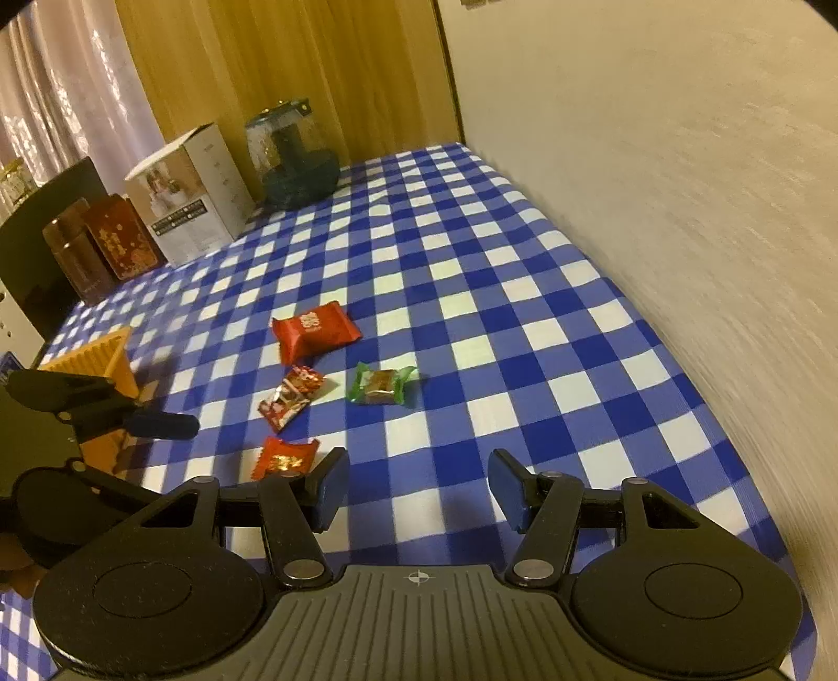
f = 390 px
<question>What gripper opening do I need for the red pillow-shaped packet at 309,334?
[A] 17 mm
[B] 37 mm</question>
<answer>[B] 37 mm</answer>
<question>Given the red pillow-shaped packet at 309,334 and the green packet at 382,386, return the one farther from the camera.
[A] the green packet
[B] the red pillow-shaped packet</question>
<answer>[B] the red pillow-shaped packet</answer>
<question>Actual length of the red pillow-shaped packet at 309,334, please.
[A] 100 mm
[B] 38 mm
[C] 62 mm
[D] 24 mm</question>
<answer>[C] 62 mm</answer>
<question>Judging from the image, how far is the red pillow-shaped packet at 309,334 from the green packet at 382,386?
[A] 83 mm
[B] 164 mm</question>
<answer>[A] 83 mm</answer>
